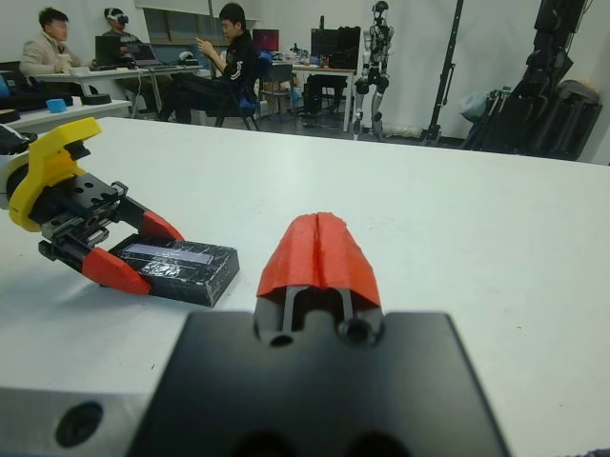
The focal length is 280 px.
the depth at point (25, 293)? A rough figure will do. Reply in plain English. Close to 24 centimeters.
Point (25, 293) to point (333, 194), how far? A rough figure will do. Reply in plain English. That's roughly 35 centimeters.
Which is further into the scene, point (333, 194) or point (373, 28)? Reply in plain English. I think point (373, 28).
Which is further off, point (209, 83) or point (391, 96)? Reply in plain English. Point (391, 96), it's more distant.
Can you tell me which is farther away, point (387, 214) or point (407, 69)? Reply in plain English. Looks like point (407, 69).
